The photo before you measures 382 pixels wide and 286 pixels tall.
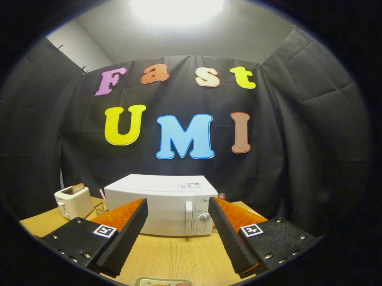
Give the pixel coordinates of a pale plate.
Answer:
[163, 282]

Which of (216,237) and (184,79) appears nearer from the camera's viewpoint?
(216,237)

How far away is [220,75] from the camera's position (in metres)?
0.850

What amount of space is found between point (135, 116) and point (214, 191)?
70.2 centimetres

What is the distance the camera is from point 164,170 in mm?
747

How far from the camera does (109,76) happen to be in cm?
80.6

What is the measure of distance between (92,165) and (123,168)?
24.6 cm

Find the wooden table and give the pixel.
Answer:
(168, 256)

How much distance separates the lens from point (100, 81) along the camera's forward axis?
791 mm

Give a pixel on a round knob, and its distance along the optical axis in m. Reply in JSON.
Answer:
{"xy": [204, 217], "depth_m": 0.353}

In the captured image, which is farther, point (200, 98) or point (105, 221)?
point (200, 98)

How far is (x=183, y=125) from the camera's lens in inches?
30.81

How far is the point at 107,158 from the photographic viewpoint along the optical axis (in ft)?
2.359

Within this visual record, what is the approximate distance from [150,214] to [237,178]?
1.903 ft

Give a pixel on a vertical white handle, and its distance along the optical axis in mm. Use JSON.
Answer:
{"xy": [188, 216], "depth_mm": 350}

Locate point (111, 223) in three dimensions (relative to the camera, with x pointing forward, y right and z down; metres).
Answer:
(0.073, -0.064, 0.077)

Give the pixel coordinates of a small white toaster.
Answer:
[73, 202]

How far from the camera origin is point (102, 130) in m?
0.740

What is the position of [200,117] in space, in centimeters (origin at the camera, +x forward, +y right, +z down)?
(78.8, 6.1, -17.8)

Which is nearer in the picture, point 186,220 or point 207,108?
point 186,220

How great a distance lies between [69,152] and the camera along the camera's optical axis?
26.03 inches

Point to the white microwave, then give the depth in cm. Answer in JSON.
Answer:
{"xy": [160, 204], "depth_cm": 35.4}

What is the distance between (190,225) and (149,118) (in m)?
0.708
